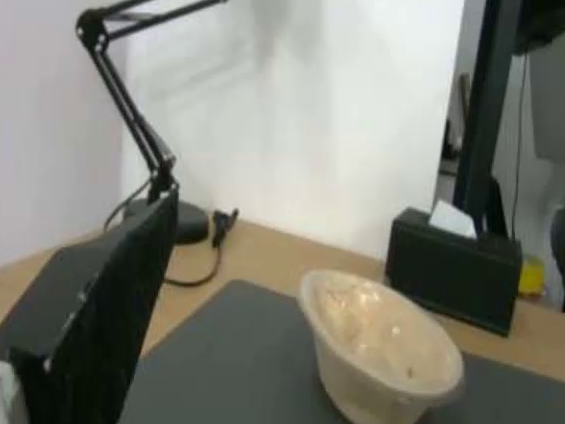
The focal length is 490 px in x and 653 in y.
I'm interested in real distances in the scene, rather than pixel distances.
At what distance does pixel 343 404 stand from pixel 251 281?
29.3cm

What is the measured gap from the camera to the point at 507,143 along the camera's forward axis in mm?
2823

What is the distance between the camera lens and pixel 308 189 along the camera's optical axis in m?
0.973

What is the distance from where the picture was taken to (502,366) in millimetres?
606

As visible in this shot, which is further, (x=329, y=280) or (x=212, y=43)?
(x=212, y=43)

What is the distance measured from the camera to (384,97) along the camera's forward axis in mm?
907

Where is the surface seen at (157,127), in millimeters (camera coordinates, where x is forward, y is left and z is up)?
(1077, 265, 136)

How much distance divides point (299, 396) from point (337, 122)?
20.80 inches

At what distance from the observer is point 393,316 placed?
55.1cm

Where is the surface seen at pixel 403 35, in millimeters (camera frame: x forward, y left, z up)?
(884, -224, 244)

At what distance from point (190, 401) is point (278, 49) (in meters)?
0.630

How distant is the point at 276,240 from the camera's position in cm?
92.7

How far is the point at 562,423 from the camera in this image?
1.680 feet

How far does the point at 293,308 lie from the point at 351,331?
0.129 m

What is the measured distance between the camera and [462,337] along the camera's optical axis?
0.672m

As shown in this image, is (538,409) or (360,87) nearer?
(538,409)

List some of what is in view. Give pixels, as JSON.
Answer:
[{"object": "bowl", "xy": [382, 353]}]

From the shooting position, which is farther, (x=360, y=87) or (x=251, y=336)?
(x=360, y=87)
